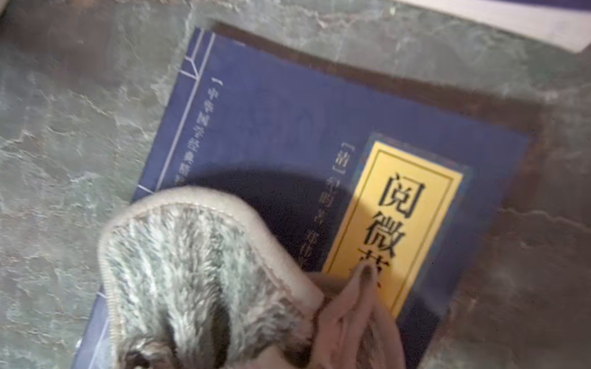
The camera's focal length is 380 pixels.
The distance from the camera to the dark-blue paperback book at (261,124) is 16 centimetres.
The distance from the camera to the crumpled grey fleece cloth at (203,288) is 14 centimetres.
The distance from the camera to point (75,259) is 18 centimetres.
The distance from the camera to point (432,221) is 13 centimetres.
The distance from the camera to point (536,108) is 14 centimetres.
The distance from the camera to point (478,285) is 14 centimetres.
